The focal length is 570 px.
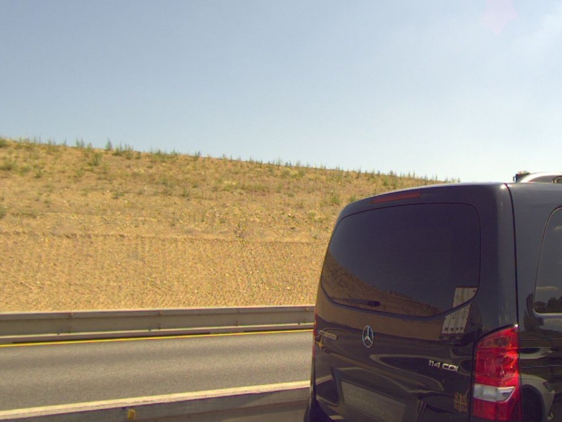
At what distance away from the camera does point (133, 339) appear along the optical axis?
10059mm

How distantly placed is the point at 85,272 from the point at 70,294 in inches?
92.9

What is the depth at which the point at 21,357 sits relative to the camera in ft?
27.8

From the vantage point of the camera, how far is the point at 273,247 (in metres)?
1.84

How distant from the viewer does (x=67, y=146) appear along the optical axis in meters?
51.6

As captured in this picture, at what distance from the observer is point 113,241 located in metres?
36.8

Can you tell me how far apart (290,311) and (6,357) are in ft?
25.9

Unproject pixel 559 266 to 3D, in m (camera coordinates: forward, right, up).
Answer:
(2.39, 1.25, -0.24)

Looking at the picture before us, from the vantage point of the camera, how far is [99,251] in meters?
35.5

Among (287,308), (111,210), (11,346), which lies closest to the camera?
(287,308)

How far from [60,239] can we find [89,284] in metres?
4.87

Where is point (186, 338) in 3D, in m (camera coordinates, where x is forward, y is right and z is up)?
(9.99, -1.60, -2.13)

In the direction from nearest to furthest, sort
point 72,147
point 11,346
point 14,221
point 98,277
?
point 11,346
point 98,277
point 14,221
point 72,147

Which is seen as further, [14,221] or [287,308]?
[14,221]

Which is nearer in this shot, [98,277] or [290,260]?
[290,260]

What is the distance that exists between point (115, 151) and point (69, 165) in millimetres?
5099

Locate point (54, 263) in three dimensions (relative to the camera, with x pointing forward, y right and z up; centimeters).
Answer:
(3347, -1230, -292)

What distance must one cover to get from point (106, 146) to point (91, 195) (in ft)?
30.0

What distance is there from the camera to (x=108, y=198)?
45.7 meters

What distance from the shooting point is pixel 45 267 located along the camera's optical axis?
32.9m

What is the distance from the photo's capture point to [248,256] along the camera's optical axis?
1.85 m

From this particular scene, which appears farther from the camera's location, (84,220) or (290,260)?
(84,220)

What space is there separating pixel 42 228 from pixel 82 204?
776cm
